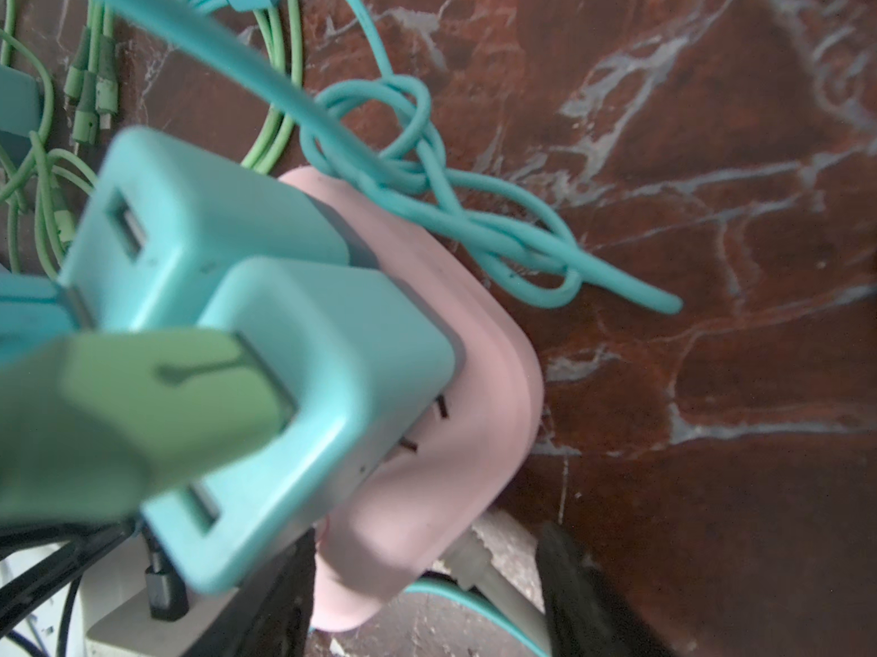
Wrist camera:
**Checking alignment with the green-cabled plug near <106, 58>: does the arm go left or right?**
Easy: left.

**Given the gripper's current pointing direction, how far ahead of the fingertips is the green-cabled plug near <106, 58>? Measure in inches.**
6.1 inches or so.

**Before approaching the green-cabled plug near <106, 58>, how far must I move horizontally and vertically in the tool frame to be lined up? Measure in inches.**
Move the gripper 5.8 inches to the left and 4.4 inches up.

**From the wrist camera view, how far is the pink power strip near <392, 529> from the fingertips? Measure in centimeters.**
It measures 0.9 centimeters.

